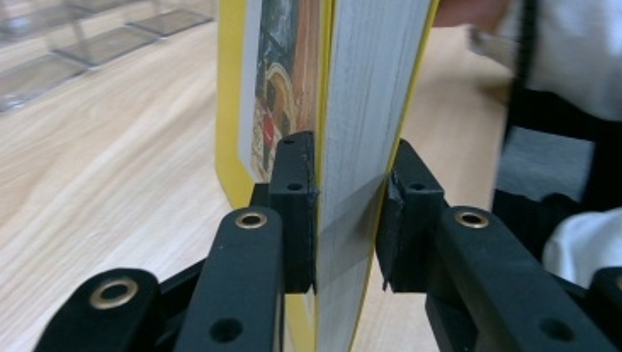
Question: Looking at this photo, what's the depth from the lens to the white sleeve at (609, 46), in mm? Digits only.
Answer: 275

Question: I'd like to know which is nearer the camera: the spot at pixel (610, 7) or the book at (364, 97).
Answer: book at (364, 97)

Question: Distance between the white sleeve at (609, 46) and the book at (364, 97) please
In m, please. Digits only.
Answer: 0.308

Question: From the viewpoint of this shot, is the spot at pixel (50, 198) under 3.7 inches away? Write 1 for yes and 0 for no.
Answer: 0

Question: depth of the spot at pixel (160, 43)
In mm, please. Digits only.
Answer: 360

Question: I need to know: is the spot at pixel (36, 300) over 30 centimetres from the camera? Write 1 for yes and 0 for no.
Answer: 0

